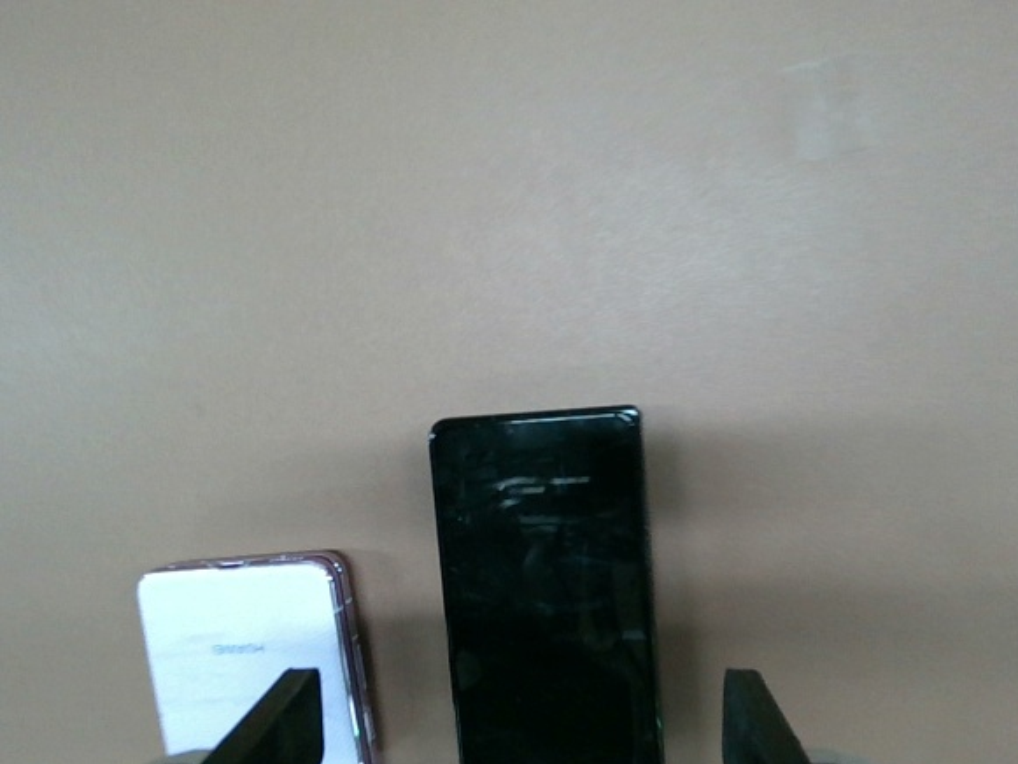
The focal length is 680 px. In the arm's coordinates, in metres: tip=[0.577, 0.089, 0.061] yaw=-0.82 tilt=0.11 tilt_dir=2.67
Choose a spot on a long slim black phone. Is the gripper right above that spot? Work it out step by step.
Long slim black phone: at (545, 614)
Where the gripper would land: (553, 595)
Error right in the image ≈ -0.003 m
Error up in the image ≈ -0.006 m
Image right, in the arm's axes = (cos(yaw), sin(yaw)) = (cos(-0.82), sin(-0.82)) = (0.682, -0.731)
Image up, in the arm's axes = (-sin(yaw), cos(yaw)) = (0.731, 0.682)
Move = error right × image right + error up × image up = -0.003 × (0.682, -0.731) + (-0.006) × (0.731, 0.682) = (-0.006, -0.002) m
New position = tip + move = (0.577, 0.089) + (-0.006, -0.002) = (0.571, 0.087) m
Distance to move = √((-0.006)² + (-0.002)²) = 0.006 m
Lined up (within 0.02 m)? 0.006 < 0.02, so yes
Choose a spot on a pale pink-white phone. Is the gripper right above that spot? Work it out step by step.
Pale pink-white phone: at (247, 657)
Where the gripper would land: (553, 595)
Error right in the image ≈ -0.109 m
Error up in the image ≈ -0.024 m
Image right, in the arm's axes = (cos(yaw), sin(yaw)) = (cos(-0.82), sin(-0.82)) = (0.682, -0.731)
Image up, in the arm's axes = (-sin(yaw), cos(yaw)) = (0.731, 0.682)
Move = error right × image right + error up × image up = -0.109 × (0.682, -0.731) + (-0.024) × (0.731, 0.682) = (-0.092, 0.063) m
New position = tip + move = (0.577, 0.089) + (-0.092, 0.063) = (0.485, 0.152) m
Distance to move = √((-0.092)² + 0.063²) = 0.112 m
Lined up (within 0.02 m)? 0.112 ≥ 0.02, so no
